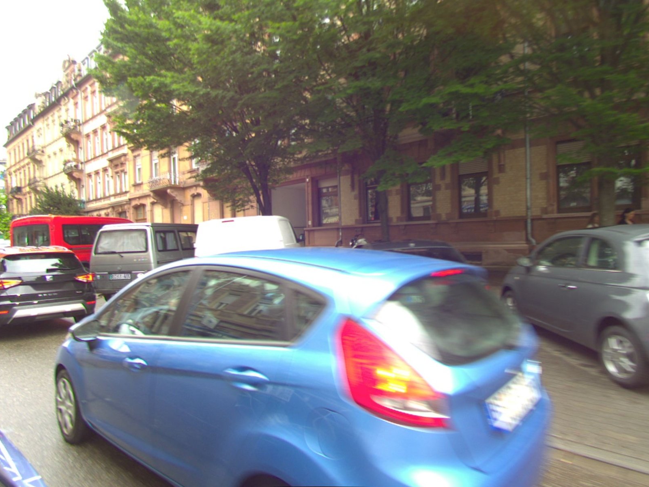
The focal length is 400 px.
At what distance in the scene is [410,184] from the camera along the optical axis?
9180mm

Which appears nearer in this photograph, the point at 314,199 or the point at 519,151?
the point at 519,151

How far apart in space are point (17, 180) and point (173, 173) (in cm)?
4223

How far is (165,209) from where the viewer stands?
2769 cm

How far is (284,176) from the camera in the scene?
17.4 meters

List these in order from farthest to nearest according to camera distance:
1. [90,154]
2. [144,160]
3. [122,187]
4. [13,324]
[90,154] → [122,187] → [144,160] → [13,324]

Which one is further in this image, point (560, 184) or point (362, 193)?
point (362, 193)

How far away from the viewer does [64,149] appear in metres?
41.5

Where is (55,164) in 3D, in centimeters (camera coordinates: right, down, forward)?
(-2976, -846, 4450)

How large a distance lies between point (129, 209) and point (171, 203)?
6359mm

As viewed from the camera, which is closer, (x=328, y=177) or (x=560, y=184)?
(x=560, y=184)

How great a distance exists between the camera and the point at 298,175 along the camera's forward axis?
18.9 meters

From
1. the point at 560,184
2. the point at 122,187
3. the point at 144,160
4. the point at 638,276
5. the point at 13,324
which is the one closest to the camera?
the point at 638,276

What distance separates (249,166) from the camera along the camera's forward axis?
1384 cm

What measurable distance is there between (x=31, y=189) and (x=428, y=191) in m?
49.4

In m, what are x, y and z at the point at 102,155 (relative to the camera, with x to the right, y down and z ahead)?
(-19.25, -7.37, 34.83)

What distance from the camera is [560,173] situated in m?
12.1

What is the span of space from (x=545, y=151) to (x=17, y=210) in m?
66.7

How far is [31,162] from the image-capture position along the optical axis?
47.6 m

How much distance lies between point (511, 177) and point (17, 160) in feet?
211

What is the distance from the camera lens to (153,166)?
2930 cm

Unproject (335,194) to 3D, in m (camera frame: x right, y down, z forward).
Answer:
(0.50, -2.11, 17.92)

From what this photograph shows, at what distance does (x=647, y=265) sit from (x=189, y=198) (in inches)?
980
